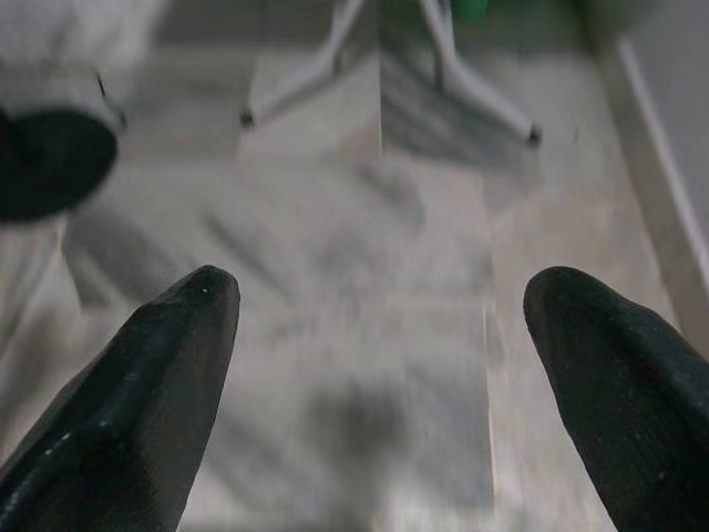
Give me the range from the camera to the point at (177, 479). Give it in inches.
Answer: Its depth is about 2.7 inches.
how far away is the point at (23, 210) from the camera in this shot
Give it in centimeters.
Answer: 83.0 centimeters.
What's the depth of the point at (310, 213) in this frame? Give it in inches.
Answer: Approximately 32.6 inches.
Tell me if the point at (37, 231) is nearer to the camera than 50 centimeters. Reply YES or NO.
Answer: NO
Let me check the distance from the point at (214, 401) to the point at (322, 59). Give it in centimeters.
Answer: Roughly 88.5 centimeters in a straight line.
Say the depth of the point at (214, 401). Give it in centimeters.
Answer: I'd estimate 8.5 centimeters.
